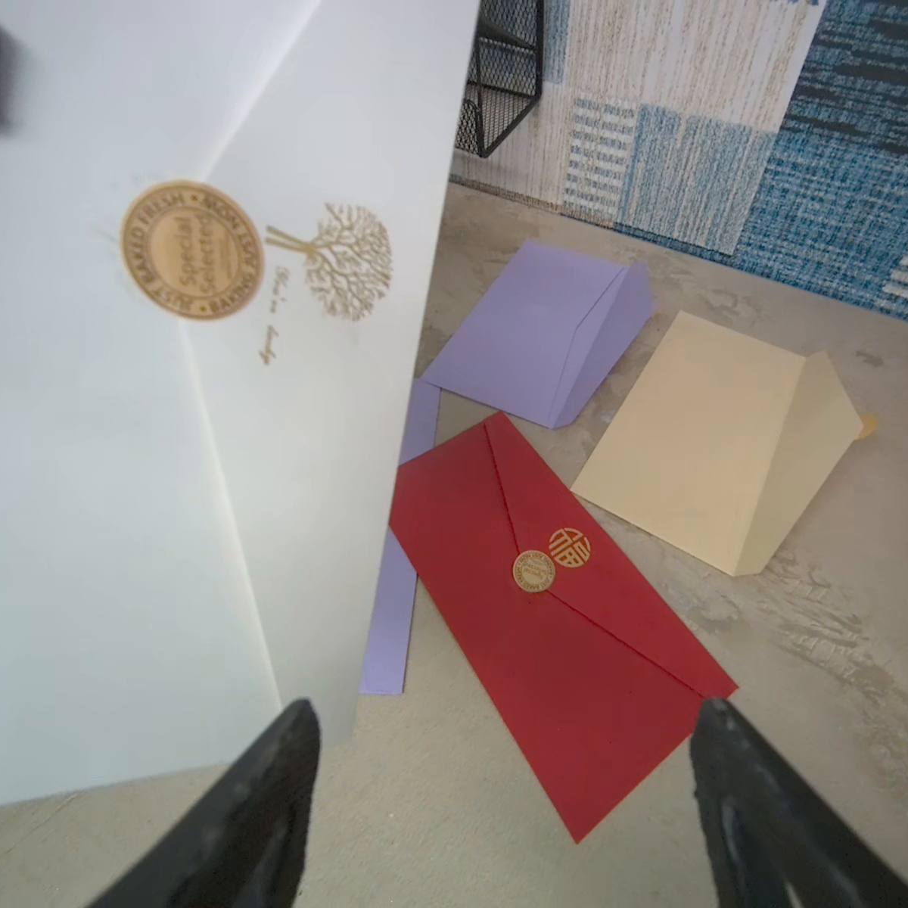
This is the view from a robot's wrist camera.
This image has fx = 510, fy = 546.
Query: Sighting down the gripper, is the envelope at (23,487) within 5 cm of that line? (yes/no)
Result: No
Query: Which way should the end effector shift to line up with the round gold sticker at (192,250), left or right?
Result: Left
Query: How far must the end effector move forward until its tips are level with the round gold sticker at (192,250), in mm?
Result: 51 mm
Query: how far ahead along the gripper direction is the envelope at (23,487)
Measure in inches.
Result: 0.9 in
